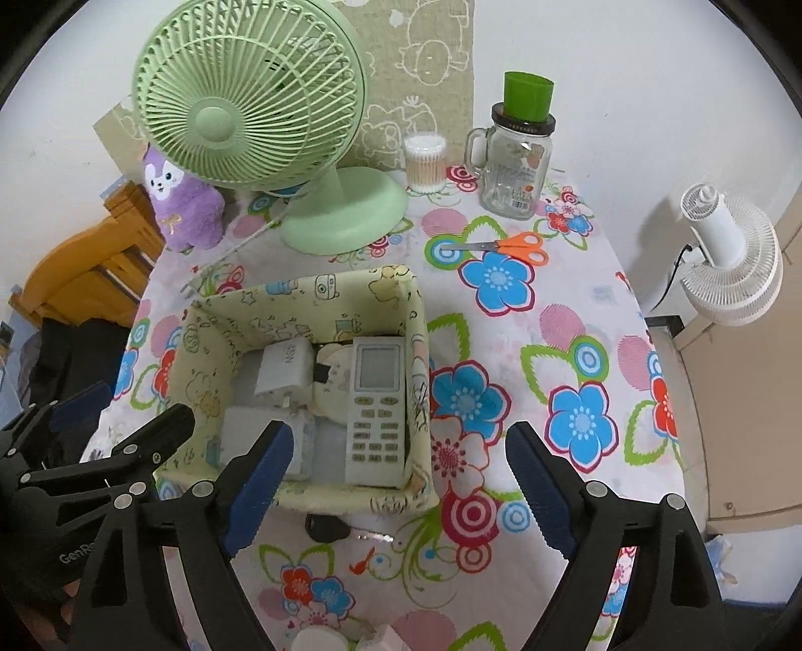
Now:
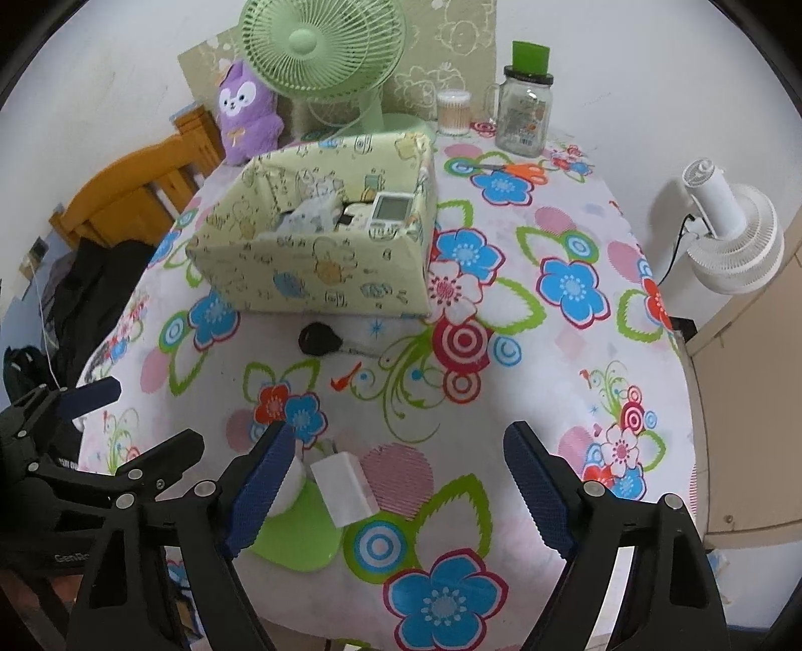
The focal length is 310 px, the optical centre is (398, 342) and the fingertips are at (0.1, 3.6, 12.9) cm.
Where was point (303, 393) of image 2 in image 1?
[324, 577]
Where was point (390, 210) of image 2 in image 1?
[374, 364]
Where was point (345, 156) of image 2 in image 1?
[305, 303]
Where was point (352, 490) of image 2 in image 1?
out of view
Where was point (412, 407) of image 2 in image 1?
[430, 581]
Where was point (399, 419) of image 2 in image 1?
[420, 592]
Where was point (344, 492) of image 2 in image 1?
out of view
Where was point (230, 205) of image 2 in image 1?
[182, 387]
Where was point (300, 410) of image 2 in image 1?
[326, 590]
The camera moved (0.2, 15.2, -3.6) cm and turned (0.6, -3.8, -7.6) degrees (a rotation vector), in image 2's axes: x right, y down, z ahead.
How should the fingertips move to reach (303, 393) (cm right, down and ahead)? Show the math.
Match in image 1: (324, 577)
Lens distortion: too large to triangulate
Depth ~ 24.2 cm
Right of the camera ~ -7.8 cm
Down from the camera ~ 4.2 cm
Offset = (right, down, depth) - fingertips = (-7.8, 4.2, 24.2) - (0.1, 3.6, 12.9) = (-7.9, 0.6, 11.3) cm
Between the fingers? no
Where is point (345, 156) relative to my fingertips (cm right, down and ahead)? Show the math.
Match in image 1: (305, 303)
Lens distortion: too large to triangulate
Depth ~ 26.8 cm
Right of the camera ~ -5.4 cm
Down from the camera ~ -18.7 cm
Offset = (right, down, depth) - fingertips = (-5.4, -18.7, 26.8) - (0.1, 3.6, 12.9) = (-5.5, -22.3, 13.9) cm
Between the fingers? no
